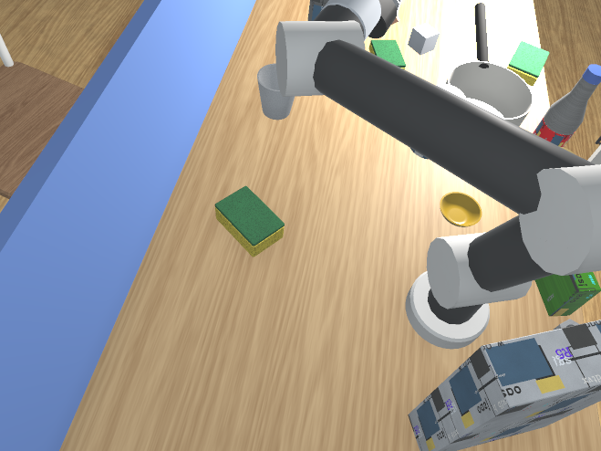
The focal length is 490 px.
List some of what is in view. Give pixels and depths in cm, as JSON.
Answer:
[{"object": "bottle", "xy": [570, 109], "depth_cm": 83.3}, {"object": "sponge", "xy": [249, 221], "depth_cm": 78.8}, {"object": "bowl", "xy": [460, 209], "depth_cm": 88.9}]

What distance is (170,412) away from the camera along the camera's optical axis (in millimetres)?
650

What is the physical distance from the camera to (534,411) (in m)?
0.498

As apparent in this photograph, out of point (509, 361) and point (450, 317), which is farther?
point (450, 317)

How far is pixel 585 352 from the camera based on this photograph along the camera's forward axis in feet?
1.531

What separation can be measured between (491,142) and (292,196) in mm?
449

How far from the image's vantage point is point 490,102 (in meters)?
1.060

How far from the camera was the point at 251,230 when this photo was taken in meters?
0.778

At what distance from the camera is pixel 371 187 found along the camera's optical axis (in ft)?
2.967

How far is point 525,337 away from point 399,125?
25.7 centimetres

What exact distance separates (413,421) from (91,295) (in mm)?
449

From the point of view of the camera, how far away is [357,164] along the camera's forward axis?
93.4cm

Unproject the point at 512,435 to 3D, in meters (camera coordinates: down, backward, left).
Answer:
(0.287, -0.662, -0.291)

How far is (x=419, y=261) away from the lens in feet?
2.695

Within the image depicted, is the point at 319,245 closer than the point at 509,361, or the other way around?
the point at 509,361

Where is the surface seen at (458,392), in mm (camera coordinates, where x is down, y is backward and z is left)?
(178, -521, -169)

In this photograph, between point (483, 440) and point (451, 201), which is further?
point (451, 201)

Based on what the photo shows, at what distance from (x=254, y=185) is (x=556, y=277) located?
521 millimetres
